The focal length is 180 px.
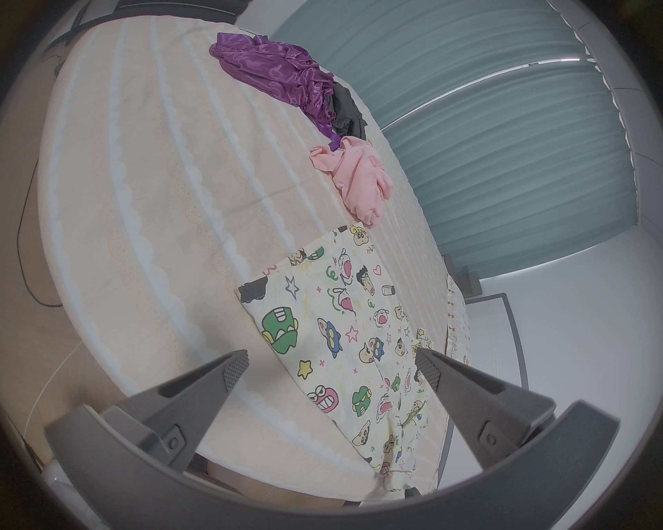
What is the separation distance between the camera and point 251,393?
5.65 inches

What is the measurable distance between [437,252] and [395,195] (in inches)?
27.99

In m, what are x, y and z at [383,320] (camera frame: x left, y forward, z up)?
(-0.112, 0.360, -0.117)

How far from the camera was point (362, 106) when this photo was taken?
2.896ft

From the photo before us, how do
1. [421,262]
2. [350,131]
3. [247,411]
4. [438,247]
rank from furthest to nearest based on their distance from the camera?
[438,247], [421,262], [350,131], [247,411]

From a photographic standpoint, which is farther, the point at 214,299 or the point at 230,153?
the point at 230,153

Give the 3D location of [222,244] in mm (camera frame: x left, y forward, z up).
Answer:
(110, 166, 22)

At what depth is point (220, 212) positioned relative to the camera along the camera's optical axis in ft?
0.561

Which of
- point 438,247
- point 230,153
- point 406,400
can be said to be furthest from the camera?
point 438,247

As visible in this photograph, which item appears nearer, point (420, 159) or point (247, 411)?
point (247, 411)

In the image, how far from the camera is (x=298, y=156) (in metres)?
0.296

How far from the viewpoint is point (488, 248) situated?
1.326 metres

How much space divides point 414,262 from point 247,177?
2.011 ft

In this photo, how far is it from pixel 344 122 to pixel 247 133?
12.67 inches

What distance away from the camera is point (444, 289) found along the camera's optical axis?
3.239ft

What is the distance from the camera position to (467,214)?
127.7 cm

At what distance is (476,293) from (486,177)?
38.73 inches

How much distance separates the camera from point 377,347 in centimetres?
32.5

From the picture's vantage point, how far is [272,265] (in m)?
0.206

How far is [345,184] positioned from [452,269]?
1722mm

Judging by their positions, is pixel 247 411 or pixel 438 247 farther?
pixel 438 247

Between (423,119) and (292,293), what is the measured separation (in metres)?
1.614

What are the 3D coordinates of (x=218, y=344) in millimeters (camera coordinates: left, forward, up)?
(101, 137, -72)
